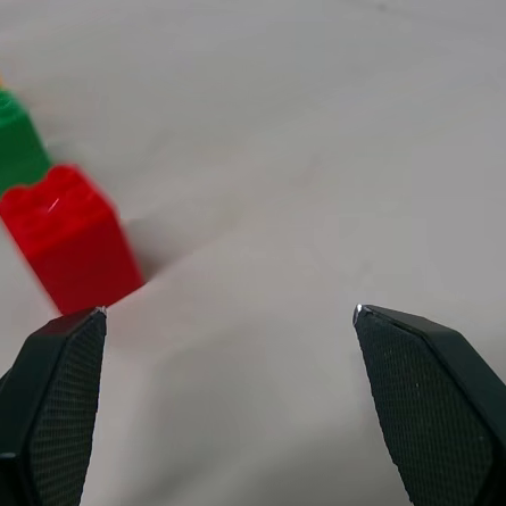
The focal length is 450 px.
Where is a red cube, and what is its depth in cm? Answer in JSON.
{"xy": [63, 224], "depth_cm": 13.1}
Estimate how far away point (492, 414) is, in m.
0.061
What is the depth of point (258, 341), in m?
0.135
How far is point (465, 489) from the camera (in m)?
0.064
